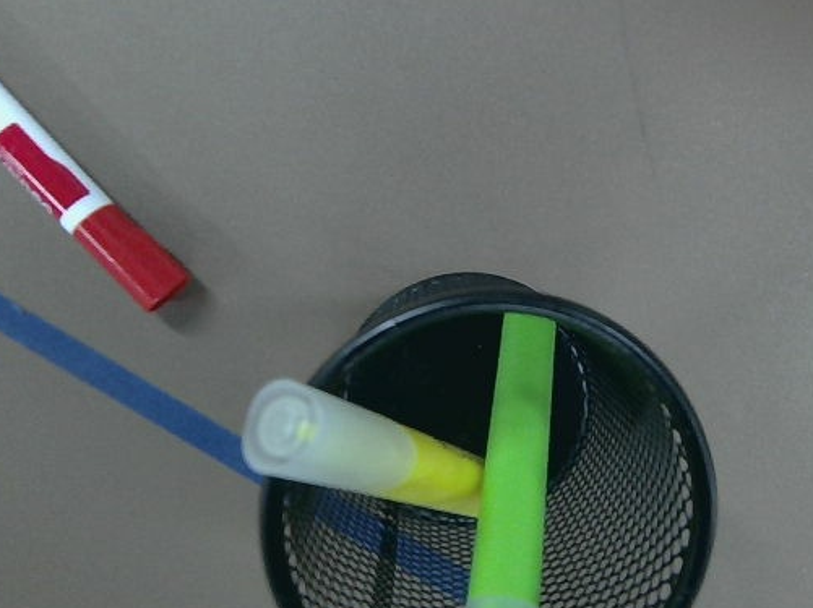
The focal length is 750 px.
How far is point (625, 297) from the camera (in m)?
0.244
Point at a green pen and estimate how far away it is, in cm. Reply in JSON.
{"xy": [510, 493], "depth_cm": 16.0}
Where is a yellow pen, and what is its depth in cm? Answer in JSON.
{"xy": [357, 443], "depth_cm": 13.6}
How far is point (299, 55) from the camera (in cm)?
22.9
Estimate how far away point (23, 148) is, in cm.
21.2
